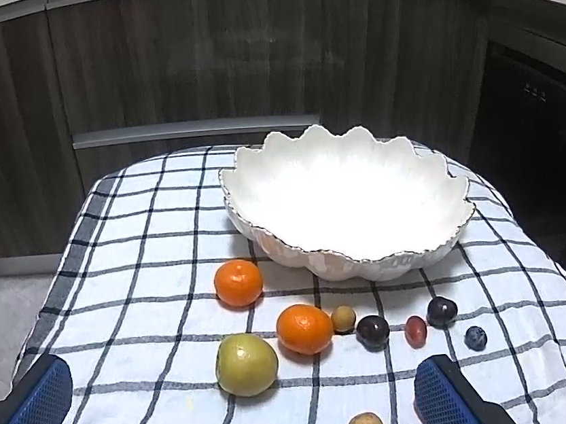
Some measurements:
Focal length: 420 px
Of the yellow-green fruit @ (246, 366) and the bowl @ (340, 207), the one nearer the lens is the yellow-green fruit.
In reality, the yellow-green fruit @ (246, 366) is 4 cm wide.
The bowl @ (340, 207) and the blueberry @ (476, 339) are 24 cm apart.
